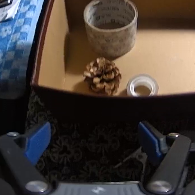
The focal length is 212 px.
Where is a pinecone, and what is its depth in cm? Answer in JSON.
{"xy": [102, 76], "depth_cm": 26.7}
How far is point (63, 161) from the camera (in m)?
0.247
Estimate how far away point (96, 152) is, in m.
0.251
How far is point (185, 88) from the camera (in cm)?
28.7
